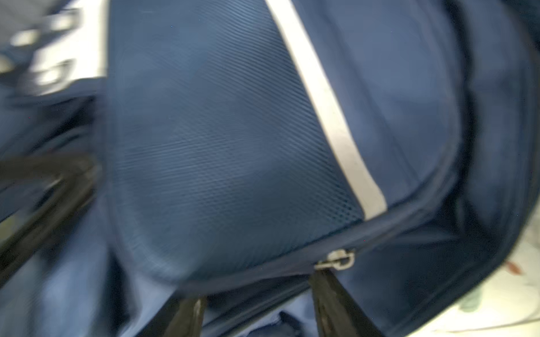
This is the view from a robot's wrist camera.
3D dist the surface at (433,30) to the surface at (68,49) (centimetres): 20
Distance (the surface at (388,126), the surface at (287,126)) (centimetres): 4
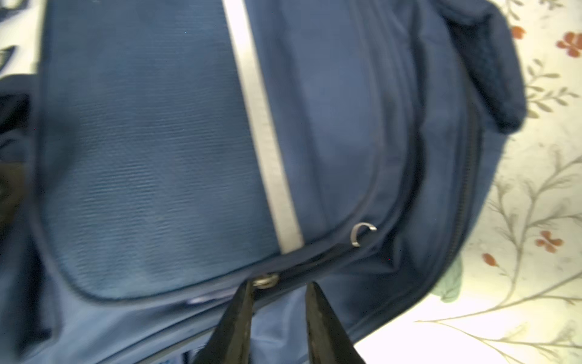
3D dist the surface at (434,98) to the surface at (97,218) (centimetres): 17
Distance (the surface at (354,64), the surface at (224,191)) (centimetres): 9
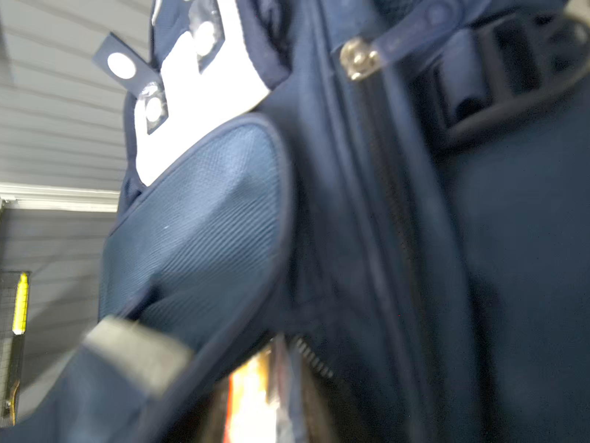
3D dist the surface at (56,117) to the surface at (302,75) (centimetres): 65
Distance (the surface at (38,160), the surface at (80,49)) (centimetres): 36
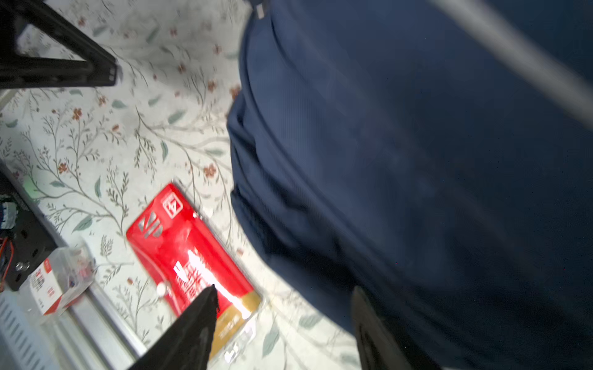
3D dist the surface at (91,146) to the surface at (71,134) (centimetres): 5
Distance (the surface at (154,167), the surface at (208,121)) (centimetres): 9
